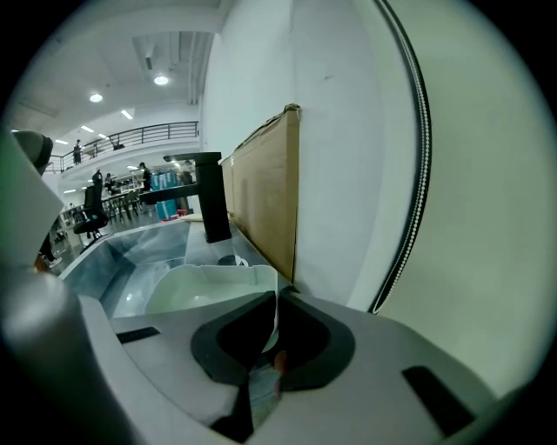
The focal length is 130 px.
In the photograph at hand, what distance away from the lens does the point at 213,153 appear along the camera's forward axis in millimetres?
203

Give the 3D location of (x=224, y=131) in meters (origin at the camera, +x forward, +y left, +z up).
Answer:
(0.497, 0.245, 0.412)

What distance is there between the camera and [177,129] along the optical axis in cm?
398.8

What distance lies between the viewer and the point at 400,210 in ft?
0.219

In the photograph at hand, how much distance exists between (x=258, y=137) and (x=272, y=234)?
16.0 centimetres

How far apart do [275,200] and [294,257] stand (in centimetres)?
8.6

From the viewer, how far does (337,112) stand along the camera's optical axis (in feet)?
0.277

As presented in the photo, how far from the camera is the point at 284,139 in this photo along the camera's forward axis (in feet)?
0.443

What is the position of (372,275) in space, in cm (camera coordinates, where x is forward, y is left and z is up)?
(9.3, -7.9, -4.5)

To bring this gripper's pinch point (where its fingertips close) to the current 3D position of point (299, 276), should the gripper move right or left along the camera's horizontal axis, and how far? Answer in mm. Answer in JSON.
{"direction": "right", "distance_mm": 37}

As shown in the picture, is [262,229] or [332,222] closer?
[332,222]

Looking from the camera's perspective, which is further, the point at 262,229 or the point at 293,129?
the point at 262,229

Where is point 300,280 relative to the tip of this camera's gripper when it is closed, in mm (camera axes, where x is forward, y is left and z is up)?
(75, -38, -32)

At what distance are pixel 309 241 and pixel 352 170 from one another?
0.090 meters

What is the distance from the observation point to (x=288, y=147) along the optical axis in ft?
0.437

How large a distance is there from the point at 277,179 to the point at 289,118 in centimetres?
7.4

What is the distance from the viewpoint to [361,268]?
0.100 m

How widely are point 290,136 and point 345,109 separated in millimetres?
64

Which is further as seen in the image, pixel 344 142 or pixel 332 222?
pixel 332 222

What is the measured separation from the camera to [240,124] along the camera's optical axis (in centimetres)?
30.9

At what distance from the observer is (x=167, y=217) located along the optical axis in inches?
77.41

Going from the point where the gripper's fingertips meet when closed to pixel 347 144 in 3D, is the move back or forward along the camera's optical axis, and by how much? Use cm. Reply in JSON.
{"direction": "back", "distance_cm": 1.9}

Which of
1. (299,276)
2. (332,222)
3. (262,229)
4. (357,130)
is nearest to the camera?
(357,130)

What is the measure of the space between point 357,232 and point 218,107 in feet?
3.158

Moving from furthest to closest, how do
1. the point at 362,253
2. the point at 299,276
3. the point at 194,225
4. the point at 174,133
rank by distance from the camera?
the point at 174,133 → the point at 194,225 → the point at 299,276 → the point at 362,253

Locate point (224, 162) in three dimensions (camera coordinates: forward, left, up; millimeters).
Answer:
(493, 225, 252)

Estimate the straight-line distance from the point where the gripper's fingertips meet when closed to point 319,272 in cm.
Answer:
6.8
